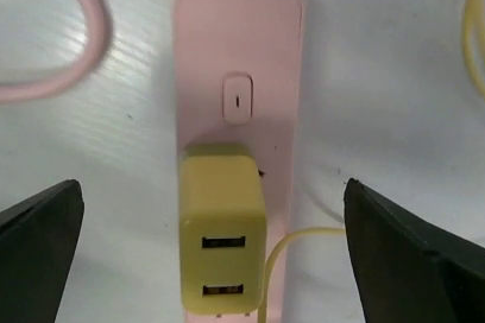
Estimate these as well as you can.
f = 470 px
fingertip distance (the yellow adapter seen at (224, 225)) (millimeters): 18
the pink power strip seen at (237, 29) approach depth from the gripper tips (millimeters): 44
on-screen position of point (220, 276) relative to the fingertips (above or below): below
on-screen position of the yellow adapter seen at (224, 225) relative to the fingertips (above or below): below
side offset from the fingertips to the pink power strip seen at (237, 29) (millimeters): right: 8
